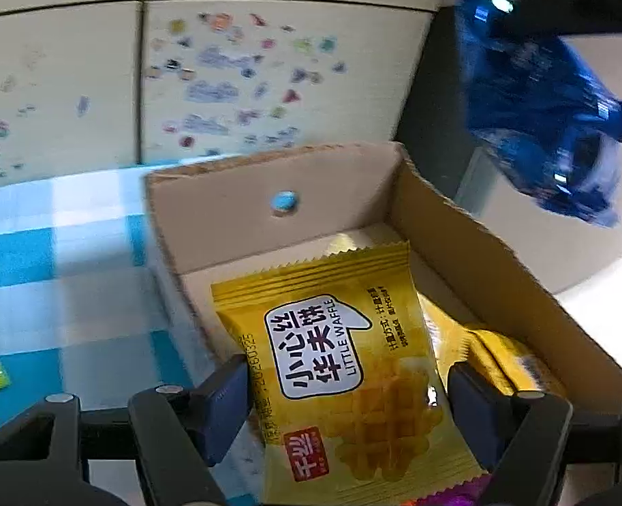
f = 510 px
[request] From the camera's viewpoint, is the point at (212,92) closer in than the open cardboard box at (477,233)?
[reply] Nope.
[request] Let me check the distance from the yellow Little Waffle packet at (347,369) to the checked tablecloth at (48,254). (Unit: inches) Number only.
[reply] 10.5
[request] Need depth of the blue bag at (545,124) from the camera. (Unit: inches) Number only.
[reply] 5.6
